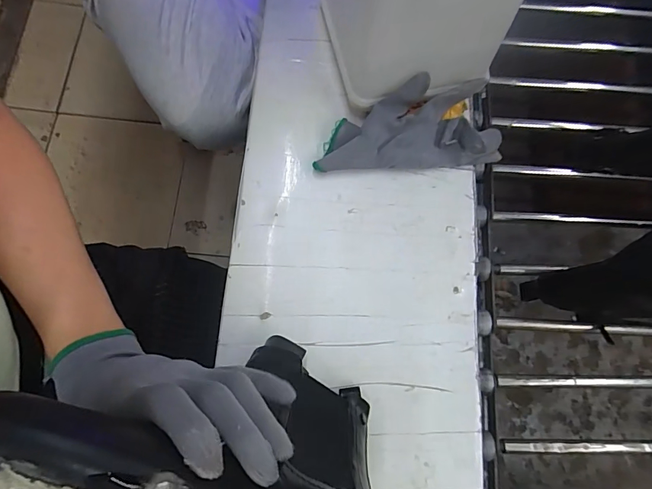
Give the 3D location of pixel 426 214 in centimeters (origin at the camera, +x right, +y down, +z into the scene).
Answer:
(9.7, -3.0, 39.3)

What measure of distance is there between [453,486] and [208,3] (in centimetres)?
61.4

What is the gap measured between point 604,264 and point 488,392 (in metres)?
0.159

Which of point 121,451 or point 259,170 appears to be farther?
point 259,170

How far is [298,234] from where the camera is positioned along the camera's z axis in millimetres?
379

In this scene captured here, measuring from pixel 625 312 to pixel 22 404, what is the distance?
0.474 metres

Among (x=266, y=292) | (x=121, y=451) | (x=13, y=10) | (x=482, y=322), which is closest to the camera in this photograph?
(x=121, y=451)

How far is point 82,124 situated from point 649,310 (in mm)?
1448

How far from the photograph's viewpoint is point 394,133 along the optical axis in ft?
1.255

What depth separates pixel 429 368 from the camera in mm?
358

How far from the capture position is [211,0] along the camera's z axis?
0.541 m

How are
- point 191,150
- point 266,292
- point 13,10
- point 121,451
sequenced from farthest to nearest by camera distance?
1. point 13,10
2. point 191,150
3. point 266,292
4. point 121,451

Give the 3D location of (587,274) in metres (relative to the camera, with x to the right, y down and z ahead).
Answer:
(0.243, 0.028, 0.376)

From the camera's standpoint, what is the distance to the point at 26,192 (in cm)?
28.1

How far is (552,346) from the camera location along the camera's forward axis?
56.5cm

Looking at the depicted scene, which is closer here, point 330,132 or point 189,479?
point 189,479

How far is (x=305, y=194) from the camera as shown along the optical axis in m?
0.392

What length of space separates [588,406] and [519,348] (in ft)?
0.384

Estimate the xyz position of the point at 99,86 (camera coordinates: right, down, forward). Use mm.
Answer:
(-727, -508, 1296)

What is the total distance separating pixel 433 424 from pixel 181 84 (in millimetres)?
480

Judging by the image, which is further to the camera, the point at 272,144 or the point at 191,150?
the point at 191,150

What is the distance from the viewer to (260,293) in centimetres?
36.1

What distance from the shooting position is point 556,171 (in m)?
0.466
